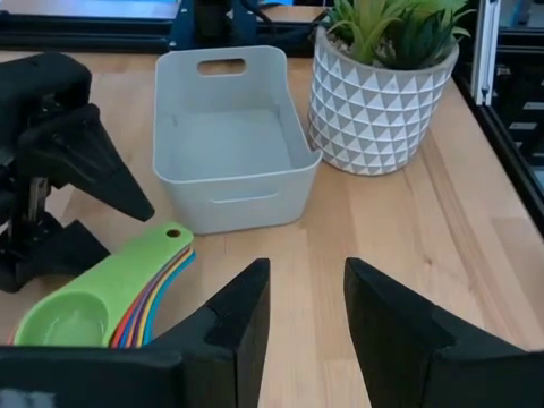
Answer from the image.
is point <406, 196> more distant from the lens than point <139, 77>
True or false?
False
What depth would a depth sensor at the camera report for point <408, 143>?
The depth is 37.2 centimetres.
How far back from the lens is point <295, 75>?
Close to 52.0 centimetres.
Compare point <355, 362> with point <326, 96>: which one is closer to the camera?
Point <355, 362> is nearer the lens.
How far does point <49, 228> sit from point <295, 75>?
Close to 37.2 centimetres.
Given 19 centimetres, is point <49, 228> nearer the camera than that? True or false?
False
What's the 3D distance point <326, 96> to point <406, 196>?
Roughly 13.4 centimetres in a straight line.
